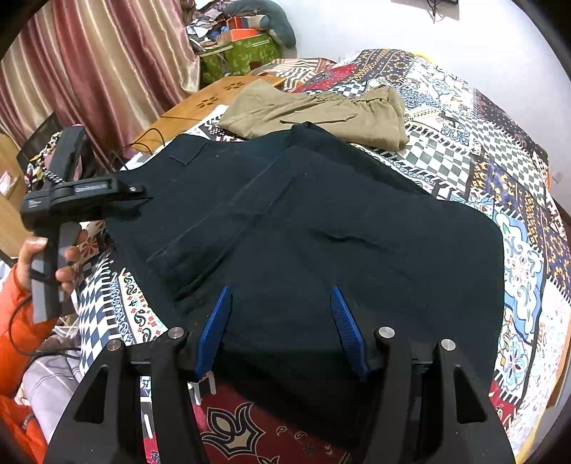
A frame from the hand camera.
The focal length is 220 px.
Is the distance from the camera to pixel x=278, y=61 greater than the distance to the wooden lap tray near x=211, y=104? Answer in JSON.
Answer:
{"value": true}
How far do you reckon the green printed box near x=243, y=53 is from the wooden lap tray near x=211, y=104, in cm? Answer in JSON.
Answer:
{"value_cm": 90.2}
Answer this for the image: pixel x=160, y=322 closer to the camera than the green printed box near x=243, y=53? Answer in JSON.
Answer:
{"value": true}
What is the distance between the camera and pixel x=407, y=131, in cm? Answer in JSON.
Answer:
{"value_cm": 26.2}
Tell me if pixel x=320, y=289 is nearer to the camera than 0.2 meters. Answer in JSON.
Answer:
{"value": true}
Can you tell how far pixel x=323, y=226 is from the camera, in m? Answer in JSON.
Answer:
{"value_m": 0.146}
